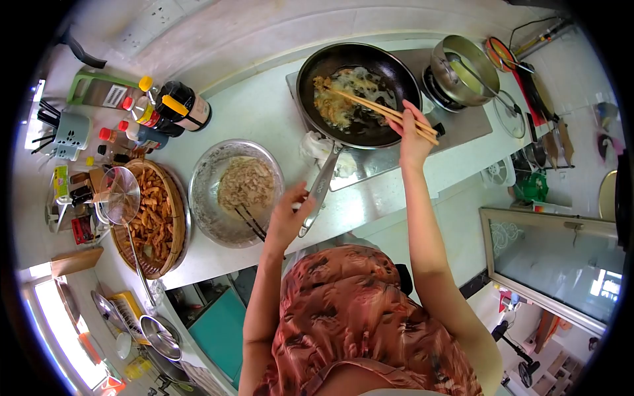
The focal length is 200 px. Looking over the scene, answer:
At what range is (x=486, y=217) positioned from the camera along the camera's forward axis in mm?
1236

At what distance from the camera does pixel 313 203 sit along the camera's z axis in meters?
0.367

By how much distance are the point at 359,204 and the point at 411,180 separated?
25.9 centimetres

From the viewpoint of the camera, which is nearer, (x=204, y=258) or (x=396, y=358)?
(x=396, y=358)

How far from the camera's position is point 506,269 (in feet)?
3.528

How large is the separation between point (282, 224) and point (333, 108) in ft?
1.084

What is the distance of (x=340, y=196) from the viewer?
57.5cm

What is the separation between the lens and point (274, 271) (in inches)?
12.92

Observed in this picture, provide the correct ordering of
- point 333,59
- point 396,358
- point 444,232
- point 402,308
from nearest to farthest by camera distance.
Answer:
1. point 396,358
2. point 402,308
3. point 333,59
4. point 444,232

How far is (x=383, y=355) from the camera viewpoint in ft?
0.615

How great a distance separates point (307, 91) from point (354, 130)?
15.9 cm

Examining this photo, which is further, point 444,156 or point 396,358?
point 444,156

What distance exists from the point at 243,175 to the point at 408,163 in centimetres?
41.7

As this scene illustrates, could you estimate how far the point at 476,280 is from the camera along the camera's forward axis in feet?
4.333

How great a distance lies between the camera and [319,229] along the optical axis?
561mm

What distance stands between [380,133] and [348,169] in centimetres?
13.3

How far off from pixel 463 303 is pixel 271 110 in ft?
2.160

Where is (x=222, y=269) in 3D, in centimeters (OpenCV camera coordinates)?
(-32.4, 22.4, 57.4)

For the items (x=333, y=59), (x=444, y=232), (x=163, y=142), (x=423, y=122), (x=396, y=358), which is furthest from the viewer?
(x=444, y=232)

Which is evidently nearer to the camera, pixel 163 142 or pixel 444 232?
pixel 163 142

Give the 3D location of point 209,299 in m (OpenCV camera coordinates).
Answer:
(-0.680, 0.593, 0.974)

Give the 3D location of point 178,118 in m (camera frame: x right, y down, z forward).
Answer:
(-0.405, -0.230, 0.429)

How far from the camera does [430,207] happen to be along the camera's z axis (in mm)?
339
